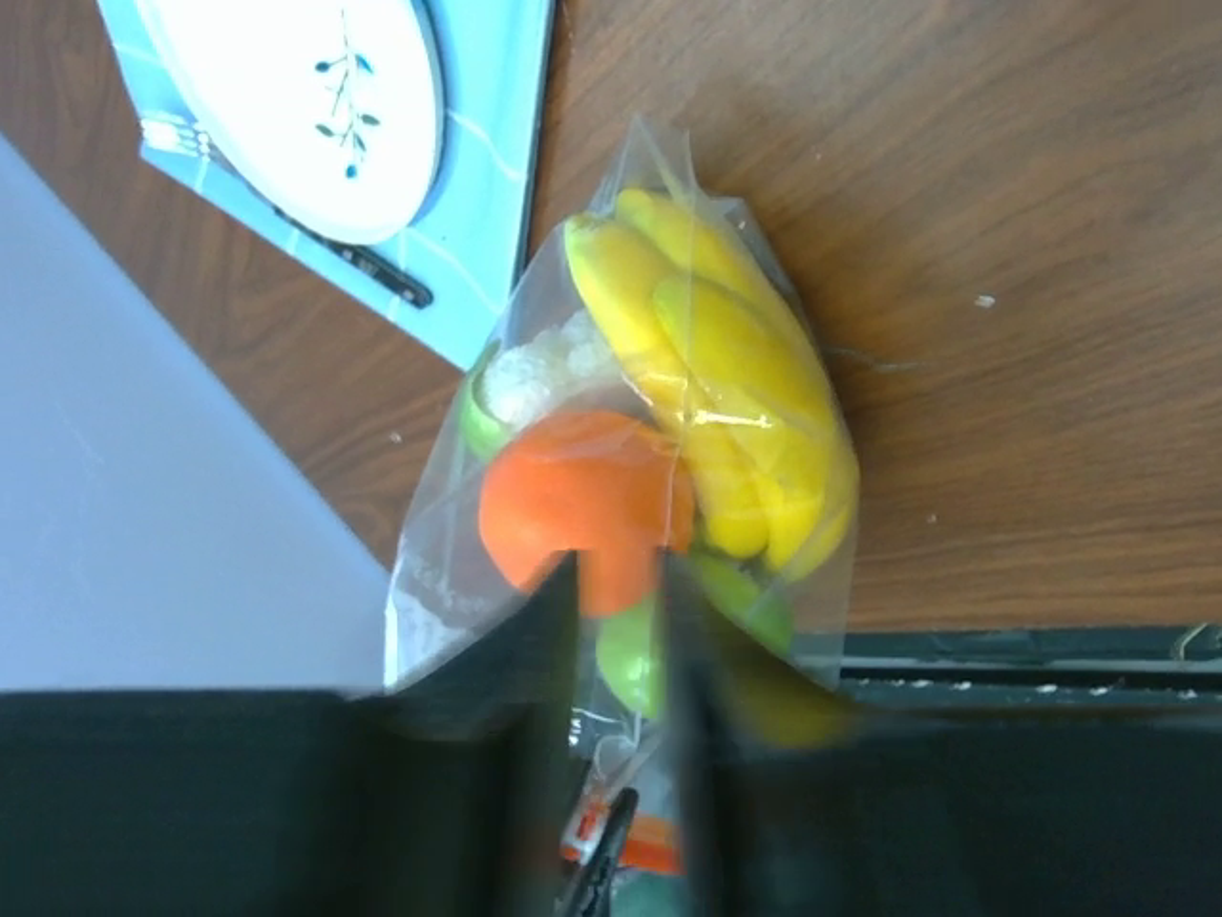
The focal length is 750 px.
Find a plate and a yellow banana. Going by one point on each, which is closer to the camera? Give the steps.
Plate: at (316, 94), depth: about 37.0 cm
Yellow banana: at (617, 268), depth: about 26.9 cm
Compare the depths: 26.9 < 37.0
Answer: yellow banana
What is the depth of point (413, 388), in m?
0.517
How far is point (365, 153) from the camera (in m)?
0.377
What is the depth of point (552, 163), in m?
0.329
